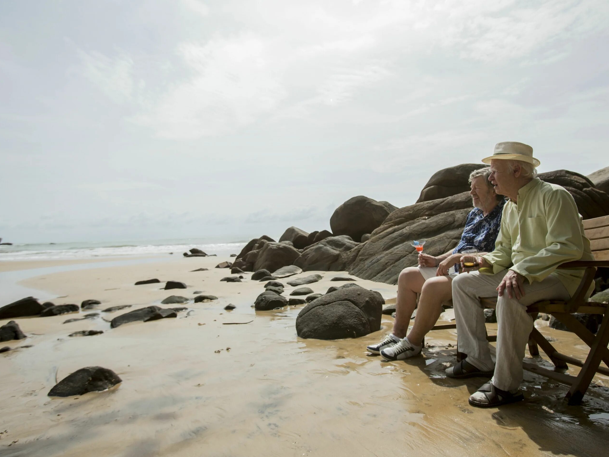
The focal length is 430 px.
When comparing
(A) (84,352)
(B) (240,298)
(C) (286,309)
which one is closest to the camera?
(A) (84,352)

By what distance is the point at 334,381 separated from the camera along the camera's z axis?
3641 mm

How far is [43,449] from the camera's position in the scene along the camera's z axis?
8.93 ft

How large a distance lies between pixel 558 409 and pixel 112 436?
294cm

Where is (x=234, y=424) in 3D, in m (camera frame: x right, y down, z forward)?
(-0.46, 1.30, 2.88)

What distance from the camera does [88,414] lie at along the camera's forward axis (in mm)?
3231

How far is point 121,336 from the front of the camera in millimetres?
5934

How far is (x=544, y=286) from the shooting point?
2943 millimetres

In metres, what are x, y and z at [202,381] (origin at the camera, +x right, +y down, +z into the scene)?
(-0.89, 1.35, 3.84)

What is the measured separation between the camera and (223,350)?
16.1 feet

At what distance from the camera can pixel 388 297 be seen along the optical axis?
8.24 m

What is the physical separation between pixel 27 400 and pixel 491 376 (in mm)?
3843

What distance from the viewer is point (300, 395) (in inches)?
132

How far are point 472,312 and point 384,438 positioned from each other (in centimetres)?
142

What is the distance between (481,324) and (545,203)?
3.73ft

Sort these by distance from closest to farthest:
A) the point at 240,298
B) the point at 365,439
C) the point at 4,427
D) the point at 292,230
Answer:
1. the point at 365,439
2. the point at 4,427
3. the point at 240,298
4. the point at 292,230

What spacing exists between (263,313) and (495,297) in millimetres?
4672

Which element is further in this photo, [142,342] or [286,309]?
[286,309]

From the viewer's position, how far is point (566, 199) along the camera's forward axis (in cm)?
296

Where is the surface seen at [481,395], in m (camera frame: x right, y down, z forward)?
(1.24, 1.17, 2.96)

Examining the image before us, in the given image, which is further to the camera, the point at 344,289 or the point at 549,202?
the point at 344,289

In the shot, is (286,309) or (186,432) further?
(286,309)

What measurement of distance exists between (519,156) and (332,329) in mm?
3035
